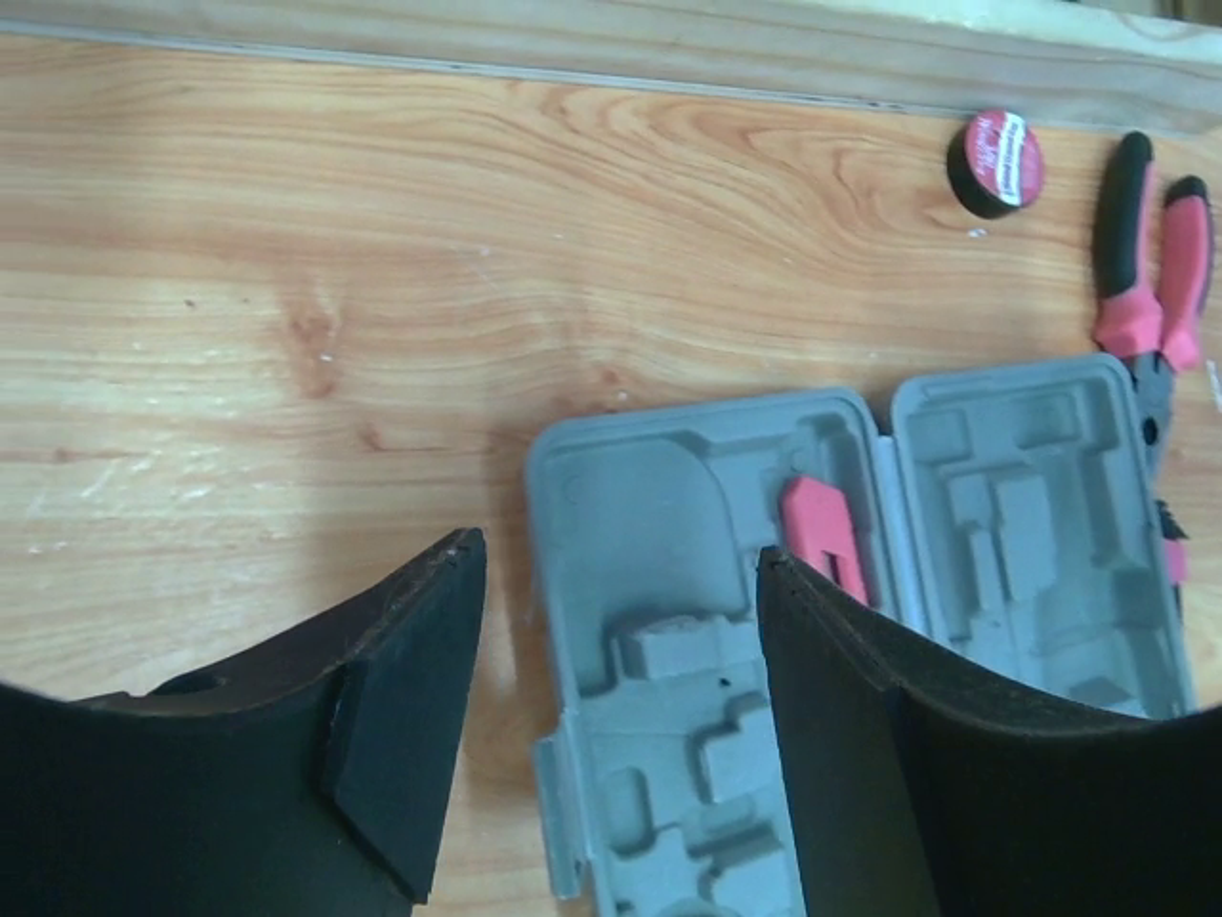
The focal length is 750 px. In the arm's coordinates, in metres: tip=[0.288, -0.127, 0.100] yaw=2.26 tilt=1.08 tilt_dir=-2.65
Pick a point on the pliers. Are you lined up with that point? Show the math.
Pliers: at (1148, 329)
Where the gripper would land if lowered straight down: (540, 567)
Gap right in the image ≈ 0.260 m
Gap up in the image ≈ 0.107 m
Image right, in the arm's axes = (cos(yaw), sin(yaw)) = (cos(2.26), sin(2.26)) = (-0.636, 0.772)
Image up, in the arm's axes = (-sin(yaw), cos(yaw)) = (-0.772, -0.636)
Move = gap right × image right + gap up × image up = 0.260 × (-0.636, 0.772) + 0.107 × (-0.772, -0.636) = (-0.248, 0.133) m
New position = tip + move = (0.288, -0.127) + (-0.248, 0.133) = (0.040, 0.006) m
Length of the move = √((-0.248)² + 0.133²) = 0.281 m
Lined up (within 0.02 m)? 0.281 ≥ 0.02, so no
